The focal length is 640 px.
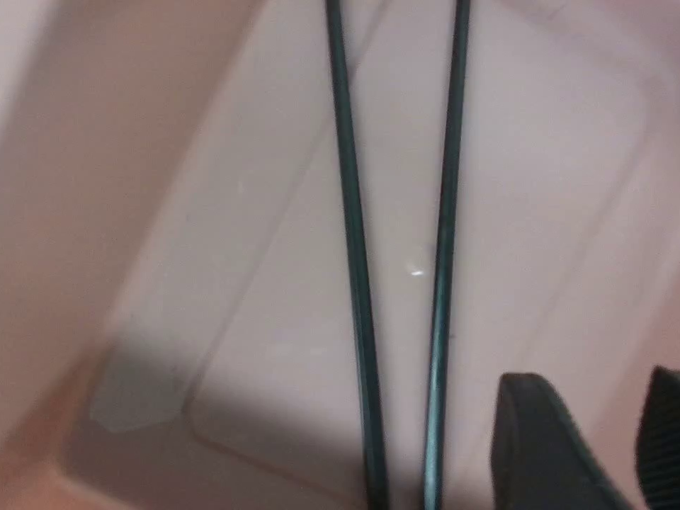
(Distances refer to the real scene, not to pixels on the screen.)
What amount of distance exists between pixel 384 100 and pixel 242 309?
0.086 m

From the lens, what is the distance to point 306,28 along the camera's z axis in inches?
8.34

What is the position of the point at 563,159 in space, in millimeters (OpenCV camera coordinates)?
(78, -33, 225)

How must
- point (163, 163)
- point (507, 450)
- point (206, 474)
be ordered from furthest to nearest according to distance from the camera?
point (206, 474) > point (163, 163) > point (507, 450)

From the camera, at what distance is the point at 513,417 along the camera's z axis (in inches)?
3.94

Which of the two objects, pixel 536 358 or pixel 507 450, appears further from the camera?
pixel 536 358

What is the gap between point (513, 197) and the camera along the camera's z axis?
0.225 meters

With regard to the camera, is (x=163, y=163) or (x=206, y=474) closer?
(x=163, y=163)

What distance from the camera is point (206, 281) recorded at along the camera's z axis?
21.8cm

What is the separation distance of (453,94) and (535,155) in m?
0.036

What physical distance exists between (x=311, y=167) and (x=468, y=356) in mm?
88

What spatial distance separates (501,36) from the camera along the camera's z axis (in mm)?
217

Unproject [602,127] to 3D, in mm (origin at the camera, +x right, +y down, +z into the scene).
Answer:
(92, -45, 225)

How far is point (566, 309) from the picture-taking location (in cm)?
23.1

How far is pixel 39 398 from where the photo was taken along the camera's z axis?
0.196 meters

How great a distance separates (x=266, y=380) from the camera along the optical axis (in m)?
0.222

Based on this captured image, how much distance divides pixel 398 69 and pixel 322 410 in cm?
12.1

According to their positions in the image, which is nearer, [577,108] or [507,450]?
[507,450]

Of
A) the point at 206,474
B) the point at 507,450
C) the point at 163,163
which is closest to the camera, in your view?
the point at 507,450

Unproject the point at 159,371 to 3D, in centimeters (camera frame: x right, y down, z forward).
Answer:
(-6.2, 4.0, 21.8)

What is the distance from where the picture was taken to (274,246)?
219 mm

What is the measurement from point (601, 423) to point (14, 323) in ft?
0.632

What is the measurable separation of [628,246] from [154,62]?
17.1cm
